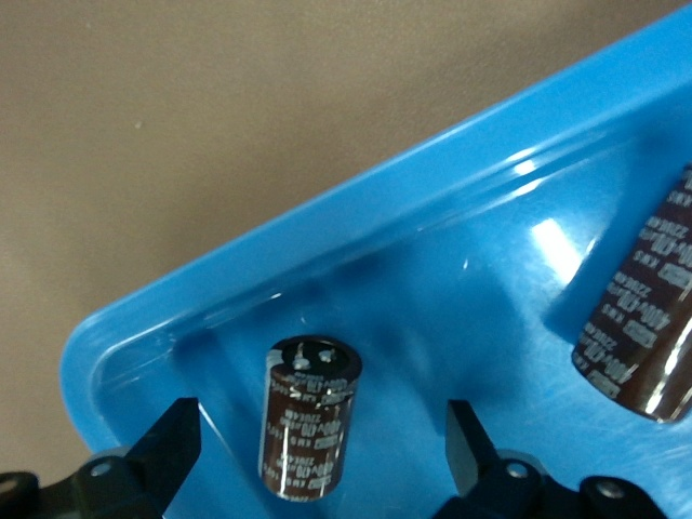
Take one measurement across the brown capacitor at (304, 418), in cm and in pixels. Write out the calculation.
Real span: about 2.6 cm
Edge pixels: (265, 415), (349, 422)
Span in the image = sqrt((349 - 265)^2 + (422 - 415)^2) = 84 px
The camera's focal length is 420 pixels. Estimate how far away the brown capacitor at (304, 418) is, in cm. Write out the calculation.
Depth = focal length * real span / span in the image = 420 * 2.6 / 84 = 13.0 cm
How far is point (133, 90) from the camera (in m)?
0.13
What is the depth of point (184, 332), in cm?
14.6
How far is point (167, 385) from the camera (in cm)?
15.6
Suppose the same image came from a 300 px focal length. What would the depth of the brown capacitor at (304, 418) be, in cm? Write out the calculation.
Depth = focal length * real span / span in the image = 300 * 2.6 / 84 = 9.3 cm
